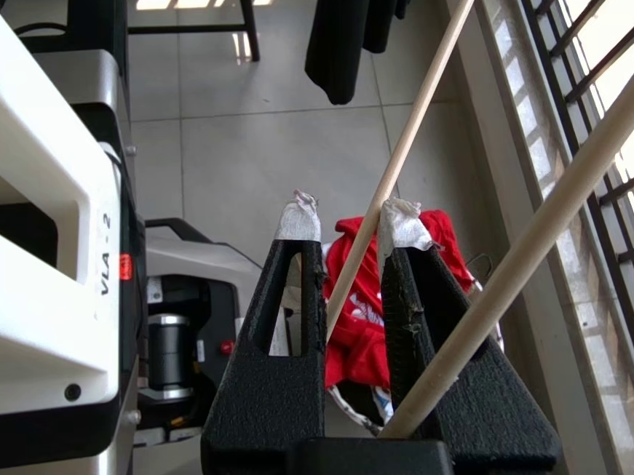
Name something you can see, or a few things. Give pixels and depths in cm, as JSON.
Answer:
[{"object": "red garment", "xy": [359, 332], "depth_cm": 84.2}]

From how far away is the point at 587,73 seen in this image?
40.89 inches

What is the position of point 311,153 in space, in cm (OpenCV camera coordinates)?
(-1.8, -24.9, 140.1)

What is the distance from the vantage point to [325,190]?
1.362 m

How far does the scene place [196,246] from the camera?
103.8 centimetres

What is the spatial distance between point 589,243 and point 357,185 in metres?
0.605

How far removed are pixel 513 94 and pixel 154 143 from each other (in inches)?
39.10

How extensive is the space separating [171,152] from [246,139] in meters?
0.223

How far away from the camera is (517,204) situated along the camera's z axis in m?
1.201

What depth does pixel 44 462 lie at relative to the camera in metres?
0.301

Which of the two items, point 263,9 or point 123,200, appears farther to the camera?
point 263,9

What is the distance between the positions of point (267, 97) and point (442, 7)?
66.4 centimetres

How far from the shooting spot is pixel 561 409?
3.585ft

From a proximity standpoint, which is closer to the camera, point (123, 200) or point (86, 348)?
point (86, 348)

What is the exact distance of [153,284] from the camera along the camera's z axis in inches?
39.62

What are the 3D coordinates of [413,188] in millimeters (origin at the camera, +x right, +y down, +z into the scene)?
(280, -143, 1386)

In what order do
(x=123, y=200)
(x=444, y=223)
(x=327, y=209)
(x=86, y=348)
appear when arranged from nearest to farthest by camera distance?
(x=86, y=348)
(x=123, y=200)
(x=444, y=223)
(x=327, y=209)

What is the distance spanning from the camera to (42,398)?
30.1cm
